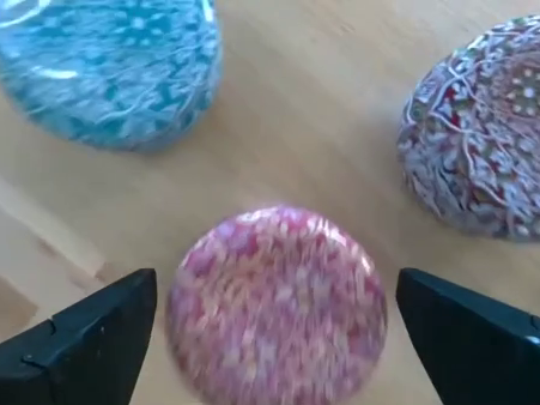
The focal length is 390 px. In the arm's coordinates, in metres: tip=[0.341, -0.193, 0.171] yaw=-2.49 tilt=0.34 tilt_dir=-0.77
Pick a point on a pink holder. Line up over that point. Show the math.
Pink holder: at (277, 307)
Spot straight below the gripper: (285, 283)
Error right in the image ≈ -0.002 m
Error up in the image ≈ -0.006 m
Image right, in the arm's axes = (cos(yaw), sin(yaw)) = (cos(-2.49), sin(-2.49)) = (-0.795, -0.606)
Image up, in the arm's axes = (-sin(yaw), cos(yaw)) = (0.606, -0.795)
Move = error right * image right + error up * image up = -0.002 * (-0.795, -0.606) + (-0.006) * (0.606, -0.795) = (-0.002, 0.006) m
Goal = tip + move = (0.341, -0.193) + (-0.002, 0.006) = (0.339, -0.187) m
Distance to move = sqrt((-0.002)^2 + 0.006^2) = 0.006 m
Lined up before moving (within 0.02 m)? 0.006 < 0.02, so yes
